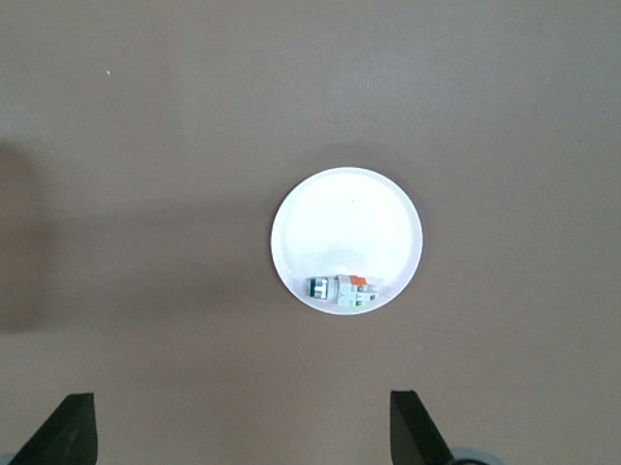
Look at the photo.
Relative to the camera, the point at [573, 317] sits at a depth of 667 millimetres.
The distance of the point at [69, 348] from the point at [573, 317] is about 661 millimetres.
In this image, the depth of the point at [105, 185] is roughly 611 millimetres.
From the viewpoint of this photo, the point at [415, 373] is 674 millimetres away.
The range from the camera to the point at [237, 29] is 582 millimetres.
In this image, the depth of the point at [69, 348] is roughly 648 millimetres.
